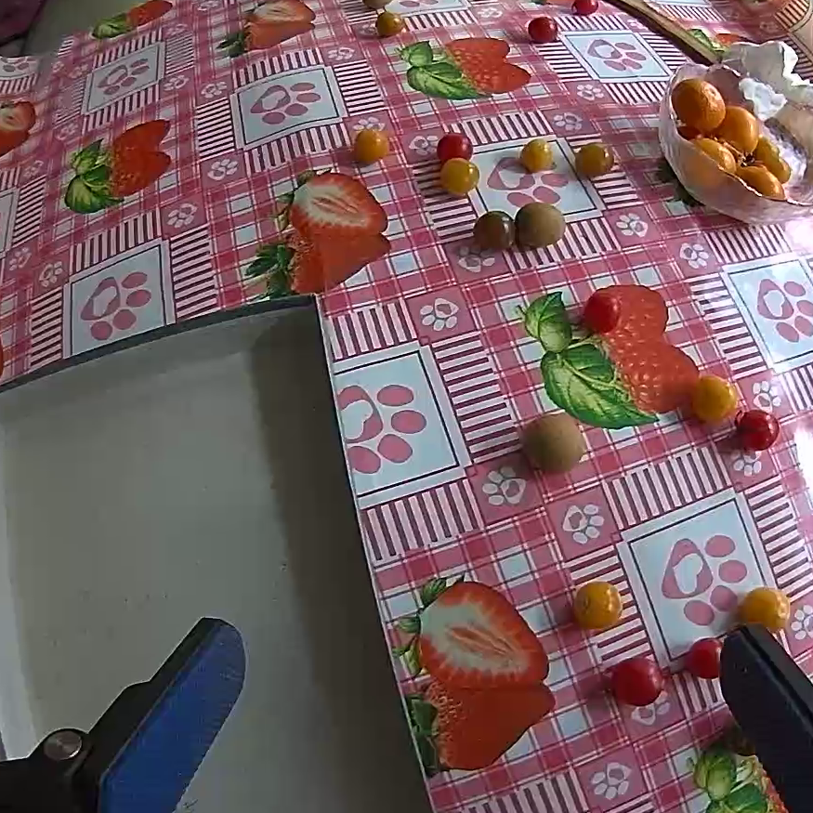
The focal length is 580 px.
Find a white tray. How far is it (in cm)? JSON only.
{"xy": [150, 484], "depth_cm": 25.0}
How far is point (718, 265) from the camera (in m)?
0.31
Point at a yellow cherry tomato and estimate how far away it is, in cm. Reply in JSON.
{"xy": [599, 602], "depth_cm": 24.2}
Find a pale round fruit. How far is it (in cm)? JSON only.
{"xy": [553, 439], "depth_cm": 26.2}
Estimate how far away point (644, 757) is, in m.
0.24
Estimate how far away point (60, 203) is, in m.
0.29
